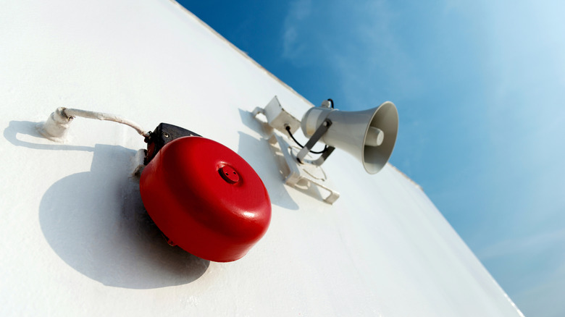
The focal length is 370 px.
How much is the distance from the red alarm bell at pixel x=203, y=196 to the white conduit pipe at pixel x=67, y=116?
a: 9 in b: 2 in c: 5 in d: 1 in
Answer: a
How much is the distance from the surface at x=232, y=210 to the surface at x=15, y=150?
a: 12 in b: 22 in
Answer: a
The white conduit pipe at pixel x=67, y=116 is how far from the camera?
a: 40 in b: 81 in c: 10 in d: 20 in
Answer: d
